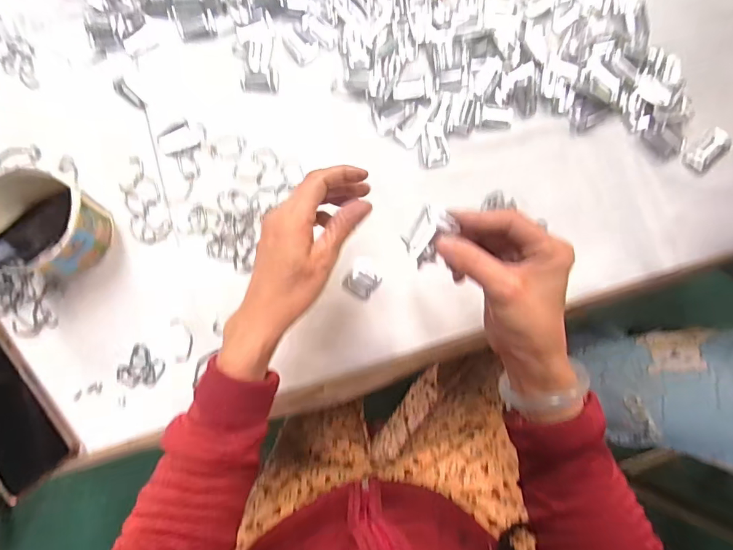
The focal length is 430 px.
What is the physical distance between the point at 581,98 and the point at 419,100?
0.175 metres

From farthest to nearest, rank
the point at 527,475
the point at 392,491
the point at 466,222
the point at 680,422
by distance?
the point at 680,422
the point at 392,491
the point at 527,475
the point at 466,222

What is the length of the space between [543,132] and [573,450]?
32.9cm

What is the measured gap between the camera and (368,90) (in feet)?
1.543

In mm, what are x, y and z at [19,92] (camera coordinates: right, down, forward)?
(-373, -196, 468)

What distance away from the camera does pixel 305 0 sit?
476mm

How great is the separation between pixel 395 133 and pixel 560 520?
0.383 meters

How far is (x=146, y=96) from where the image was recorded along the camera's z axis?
46.6 cm

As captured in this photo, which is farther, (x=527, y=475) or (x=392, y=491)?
(x=392, y=491)

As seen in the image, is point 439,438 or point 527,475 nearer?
point 527,475

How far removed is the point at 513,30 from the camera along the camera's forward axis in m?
0.475

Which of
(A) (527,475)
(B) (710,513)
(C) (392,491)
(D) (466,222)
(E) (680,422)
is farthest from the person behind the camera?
(B) (710,513)

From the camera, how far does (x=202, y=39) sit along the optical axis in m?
0.478

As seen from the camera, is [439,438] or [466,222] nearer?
[466,222]

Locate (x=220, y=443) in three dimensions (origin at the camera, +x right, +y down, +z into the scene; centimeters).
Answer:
(-10.3, 11.9, 30.7)

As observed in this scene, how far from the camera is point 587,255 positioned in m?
0.453

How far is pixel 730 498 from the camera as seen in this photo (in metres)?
0.794

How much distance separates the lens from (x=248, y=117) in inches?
18.49

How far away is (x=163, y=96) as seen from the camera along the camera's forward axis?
1.534ft

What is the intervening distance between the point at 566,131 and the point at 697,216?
16.7cm

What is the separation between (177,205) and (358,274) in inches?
7.96

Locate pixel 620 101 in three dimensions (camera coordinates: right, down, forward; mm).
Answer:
(274, -188, 468)

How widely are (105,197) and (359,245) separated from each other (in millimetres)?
269
